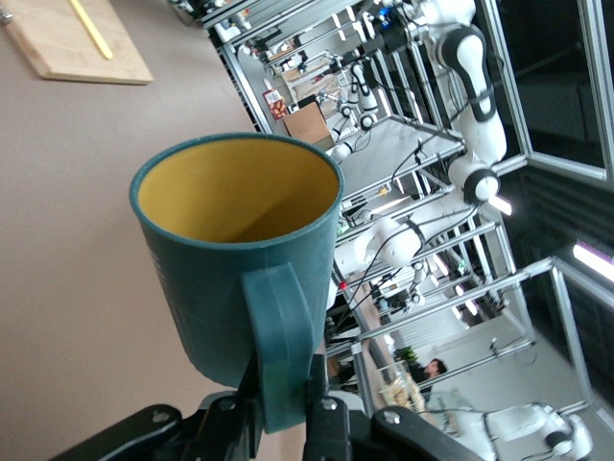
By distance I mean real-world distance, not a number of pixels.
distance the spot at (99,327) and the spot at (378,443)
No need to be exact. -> 36 centimeters
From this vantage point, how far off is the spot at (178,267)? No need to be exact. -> 12 centimeters
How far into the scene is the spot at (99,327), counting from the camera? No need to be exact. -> 37 centimeters
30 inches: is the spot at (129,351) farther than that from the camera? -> no
